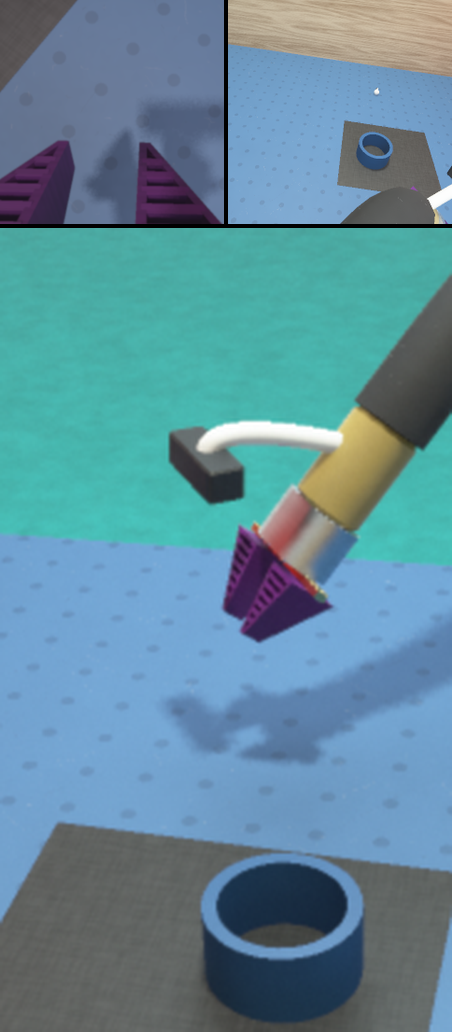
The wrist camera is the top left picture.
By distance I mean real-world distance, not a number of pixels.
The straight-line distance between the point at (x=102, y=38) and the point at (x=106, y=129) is 0.075 m.
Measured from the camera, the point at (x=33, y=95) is 0.219 m away.
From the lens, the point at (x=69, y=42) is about 0.218 m away.
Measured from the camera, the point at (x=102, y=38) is 0.216 m away.
